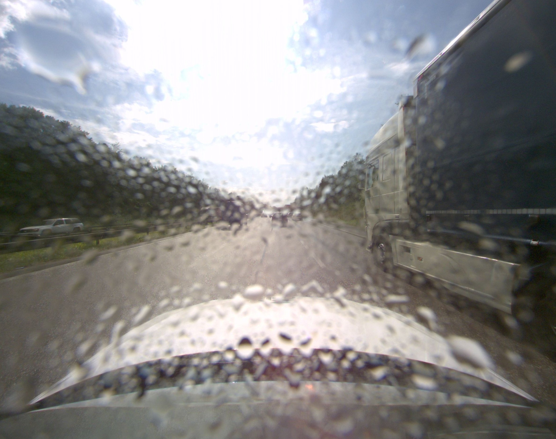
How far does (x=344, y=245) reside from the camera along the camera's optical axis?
10.4 m

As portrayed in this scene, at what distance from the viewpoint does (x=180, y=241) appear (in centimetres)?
1263

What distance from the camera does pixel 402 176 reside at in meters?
4.88

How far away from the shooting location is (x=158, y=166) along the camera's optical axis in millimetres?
71414

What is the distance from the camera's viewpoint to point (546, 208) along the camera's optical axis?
2.25m

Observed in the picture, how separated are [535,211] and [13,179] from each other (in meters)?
46.7

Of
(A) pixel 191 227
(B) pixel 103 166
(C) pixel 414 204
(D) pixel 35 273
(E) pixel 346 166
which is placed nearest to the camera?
(C) pixel 414 204

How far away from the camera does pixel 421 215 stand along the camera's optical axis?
4259 mm

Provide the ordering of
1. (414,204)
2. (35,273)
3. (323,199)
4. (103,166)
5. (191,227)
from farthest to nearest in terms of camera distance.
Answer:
(323,199), (103,166), (191,227), (35,273), (414,204)

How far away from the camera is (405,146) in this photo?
4.75 metres

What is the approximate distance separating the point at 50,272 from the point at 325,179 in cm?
7225

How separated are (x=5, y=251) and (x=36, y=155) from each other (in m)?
45.3

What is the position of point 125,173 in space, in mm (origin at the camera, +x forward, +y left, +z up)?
(52194, 35605, 10518)

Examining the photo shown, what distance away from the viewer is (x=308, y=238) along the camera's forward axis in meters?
13.0

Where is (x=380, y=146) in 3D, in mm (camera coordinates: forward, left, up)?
(5841, -2644, 1851)

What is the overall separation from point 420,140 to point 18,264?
430 inches

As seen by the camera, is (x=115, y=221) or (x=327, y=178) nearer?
(x=115, y=221)

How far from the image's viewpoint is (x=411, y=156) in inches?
179

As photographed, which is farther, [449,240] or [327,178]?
[327,178]

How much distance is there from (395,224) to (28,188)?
1832 inches

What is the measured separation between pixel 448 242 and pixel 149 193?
70076 millimetres

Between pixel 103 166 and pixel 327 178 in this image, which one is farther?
pixel 327 178

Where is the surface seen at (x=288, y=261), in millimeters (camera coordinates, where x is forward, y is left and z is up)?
(6927, -330, -1242)
